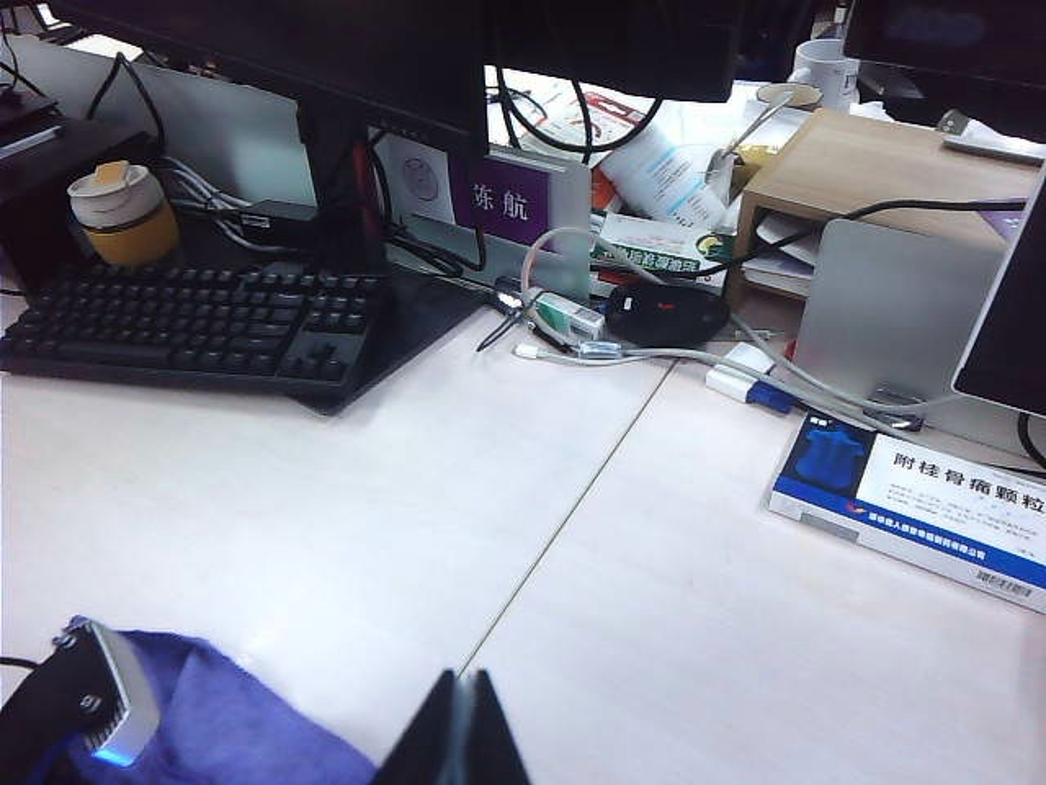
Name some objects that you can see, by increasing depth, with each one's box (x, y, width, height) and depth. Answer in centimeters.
1. black monitor: [954, 178, 92, 237], 36.6 cm
2. blue cloth: [69, 631, 305, 154], 43.3 cm
3. black monitor: [51, 0, 436, 154], 44.1 cm
4. white blue medicine box: [770, 414, 276, 198], 51.1 cm
5. white cable: [513, 345, 407, 98], 60.6 cm
6. blue white usb adapter: [706, 343, 88, 71], 64.2 cm
7. black monitor: [484, 0, 261, 101], 64.8 cm
8. black keyboard: [0, 265, 391, 132], 66.7 cm
9. black computer mouse: [605, 281, 126, 67], 67.6 cm
10. yellow cup with lid: [67, 160, 113, 107], 73.3 cm
11. white mug: [788, 39, 72, 72], 94.8 cm

